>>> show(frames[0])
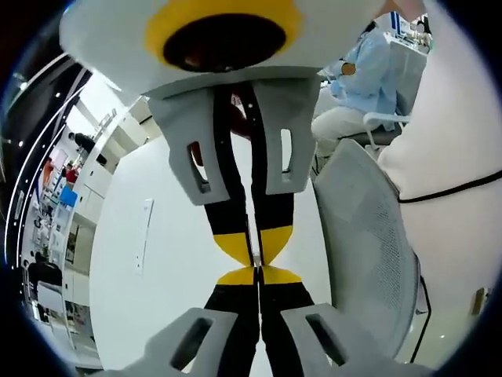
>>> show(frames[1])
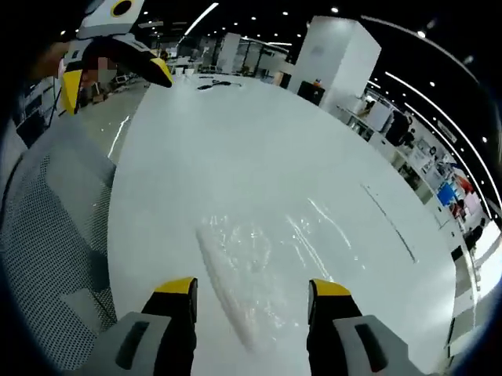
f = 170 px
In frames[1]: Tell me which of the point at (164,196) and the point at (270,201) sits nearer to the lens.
point at (164,196)

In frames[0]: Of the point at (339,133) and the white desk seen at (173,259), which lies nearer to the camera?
white desk seen at (173,259)

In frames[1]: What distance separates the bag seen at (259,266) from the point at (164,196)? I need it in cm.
17.2

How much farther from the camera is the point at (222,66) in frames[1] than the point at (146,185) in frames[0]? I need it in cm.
351.1

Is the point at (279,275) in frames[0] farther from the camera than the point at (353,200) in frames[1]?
No.

